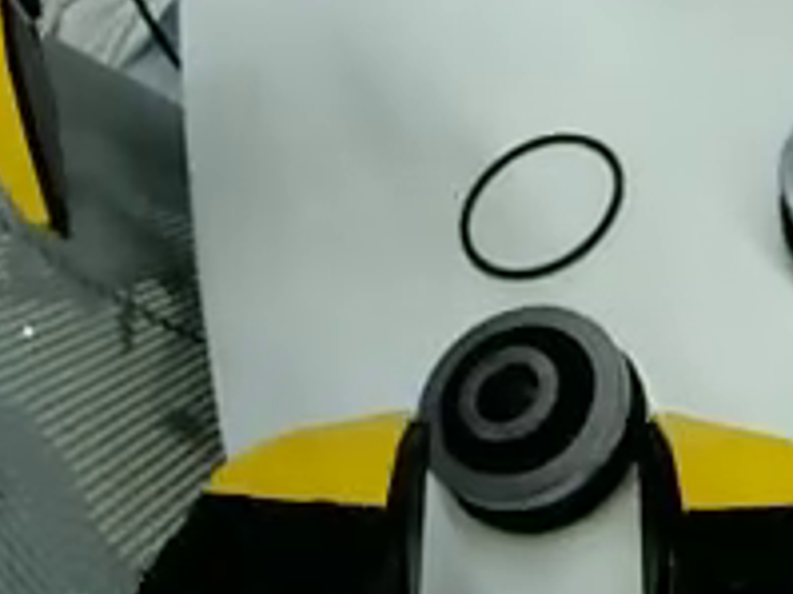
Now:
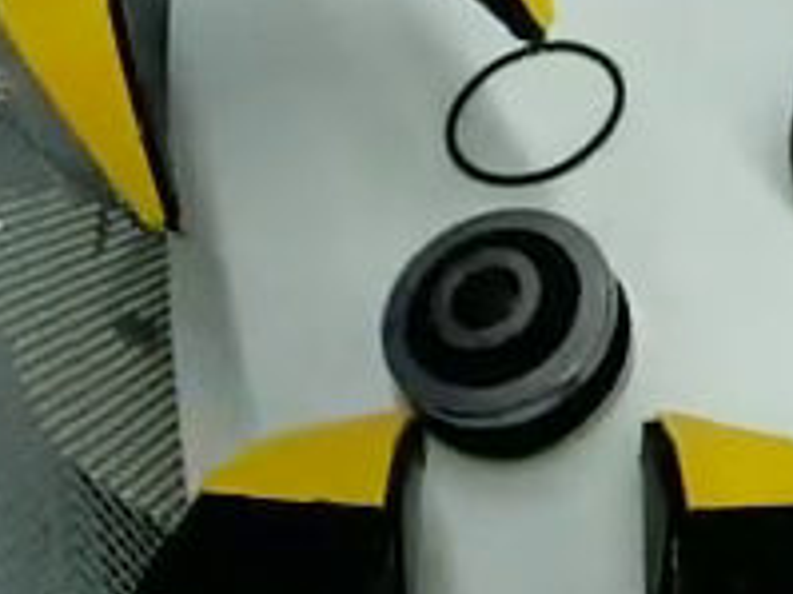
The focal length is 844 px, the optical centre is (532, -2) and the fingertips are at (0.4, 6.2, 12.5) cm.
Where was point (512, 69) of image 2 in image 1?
[517, 164]
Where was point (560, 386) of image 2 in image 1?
[581, 468]
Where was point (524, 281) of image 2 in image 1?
[542, 376]
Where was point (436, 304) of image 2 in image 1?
[463, 401]
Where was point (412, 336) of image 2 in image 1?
[444, 429]
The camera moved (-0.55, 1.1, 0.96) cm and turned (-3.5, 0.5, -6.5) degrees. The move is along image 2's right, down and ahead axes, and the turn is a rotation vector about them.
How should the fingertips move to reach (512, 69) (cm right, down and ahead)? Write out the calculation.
Same point in image 1: (517, 164)
Lens distortion: small
Corrected for the turn = (517, 164) rotated by (3.5, -0.5, 6.5) degrees = (494, 108)
Disparity in y = 108 - 69 = 39 px
Pixels from centre = 108 - (-2) = 110 px
Depth = (focal length * move down - pixels from centre * move ahead) / disparity = (844 * 1.1 - 110 * 0.96) / 39 = (928.4 - 105.6) / 39 = 822.8 / 39 = 21.1 cm
Right of the camera = (x - centre x) * depth / focal length = (512 - 532) * 21.1 / 844 = -0.5 cm
Down from the camera = (y - centre y) * depth / focal length = (69 - (-2)) * 21.1 / 844 = 1.8 cm
Offset = (right, down, depth) - fingertips = (-0.5, 1.8, 21.1) - (0.4, 6.2, 12.5) = (-0.9, -4.4, 8.6) cm
Between the fingers? no
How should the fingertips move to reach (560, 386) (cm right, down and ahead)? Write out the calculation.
Same point in image 1: (581, 468)
Lens distortion: significant, but it mostly cancels in the depth
Corrected for the turn = (581, 468) rotated by (3.5, -0.5, 6.5) degrees = (523, 405)
Disparity in x = 523 - 560 = -37 px
Pixels from centre = 523 - 532 = -9 px
Depth = (focal length * move right - pixels from centre * move ahead) / disparity = (844 * (-0.55) - (-9) * 0.96) / (-37) = (-464.2 - (-8.64)) / (-37) = -455.56 / (-37) = 12.3 cm
Right of the camera: about 0.4 cm
Down from the camera: about 6.1 cm
Offset = (right, down, depth) - fingertips = (0.4, 6.1, 12.3) - (0.4, 6.2, 12.5) = (0.0, -0.1, -0.2) cm
Between the fingers? yes
